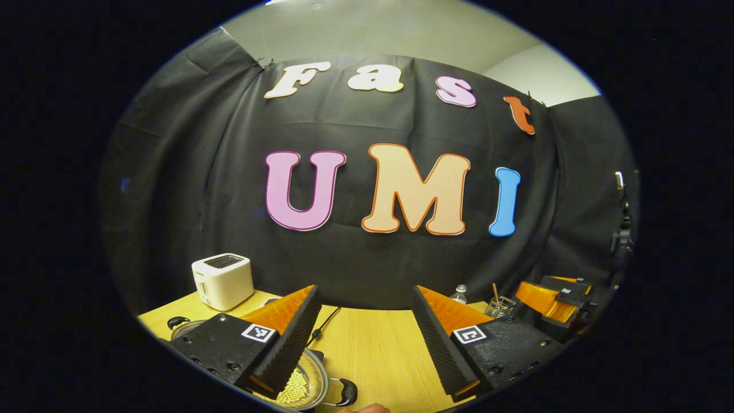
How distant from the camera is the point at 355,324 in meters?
0.46

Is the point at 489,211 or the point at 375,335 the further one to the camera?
the point at 489,211

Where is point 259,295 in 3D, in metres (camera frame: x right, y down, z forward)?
(-0.385, 0.349, 0.508)

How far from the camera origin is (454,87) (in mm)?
554

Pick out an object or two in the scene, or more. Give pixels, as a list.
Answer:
- table (373, 350)
- pot (304, 387)

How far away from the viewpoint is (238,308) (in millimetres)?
381

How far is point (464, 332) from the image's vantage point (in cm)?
6.0

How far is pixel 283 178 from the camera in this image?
558 mm

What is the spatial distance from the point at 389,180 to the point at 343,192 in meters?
0.14

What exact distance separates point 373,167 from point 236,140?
1.931 feet

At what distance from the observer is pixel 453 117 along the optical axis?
1.787ft

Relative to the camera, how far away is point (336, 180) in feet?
1.81

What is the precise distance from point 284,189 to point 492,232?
74.2 cm

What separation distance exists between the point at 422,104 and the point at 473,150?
265 millimetres

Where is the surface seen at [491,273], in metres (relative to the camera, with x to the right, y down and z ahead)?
(0.494, 0.284, 0.562)

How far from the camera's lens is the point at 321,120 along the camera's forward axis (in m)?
0.56

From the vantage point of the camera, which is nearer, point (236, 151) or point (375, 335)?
point (375, 335)
